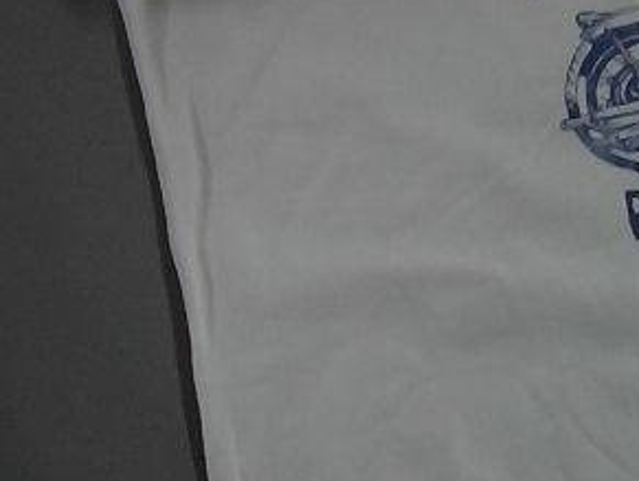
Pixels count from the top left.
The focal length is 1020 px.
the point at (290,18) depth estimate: 30.8cm
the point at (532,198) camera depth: 29.9cm
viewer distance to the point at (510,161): 30.1cm
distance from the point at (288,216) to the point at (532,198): 7.1cm
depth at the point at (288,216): 29.0cm
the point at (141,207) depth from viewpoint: 29.0cm
